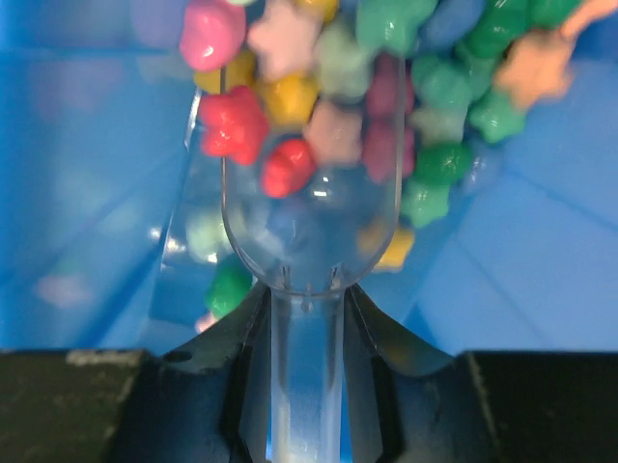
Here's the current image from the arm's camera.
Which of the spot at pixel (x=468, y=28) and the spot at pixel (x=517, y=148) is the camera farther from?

The spot at pixel (x=517, y=148), I'd say.

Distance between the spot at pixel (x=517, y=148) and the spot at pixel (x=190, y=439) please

Somewhere around 0.165 m.

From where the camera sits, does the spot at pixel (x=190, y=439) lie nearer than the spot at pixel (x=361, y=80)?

yes

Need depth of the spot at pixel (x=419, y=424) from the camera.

Approximately 0.050 m.

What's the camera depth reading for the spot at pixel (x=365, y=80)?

Estimated at 0.128 m.

